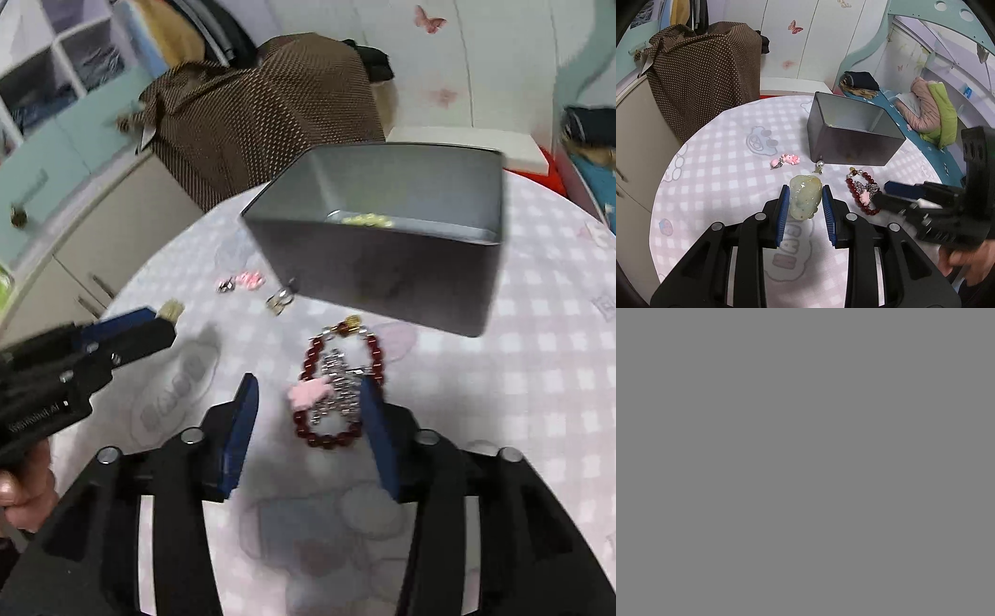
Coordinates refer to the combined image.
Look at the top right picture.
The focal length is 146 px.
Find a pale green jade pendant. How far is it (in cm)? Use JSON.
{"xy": [805, 198], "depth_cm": 12.1}
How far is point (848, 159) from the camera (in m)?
0.212
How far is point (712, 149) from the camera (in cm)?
18.7
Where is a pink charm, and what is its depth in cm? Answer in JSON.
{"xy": [794, 159], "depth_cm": 20.3}
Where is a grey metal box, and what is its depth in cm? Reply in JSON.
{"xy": [852, 138], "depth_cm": 17.8}
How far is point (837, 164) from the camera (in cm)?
21.9
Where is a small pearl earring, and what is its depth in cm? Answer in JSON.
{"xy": [820, 166], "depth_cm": 20.1}
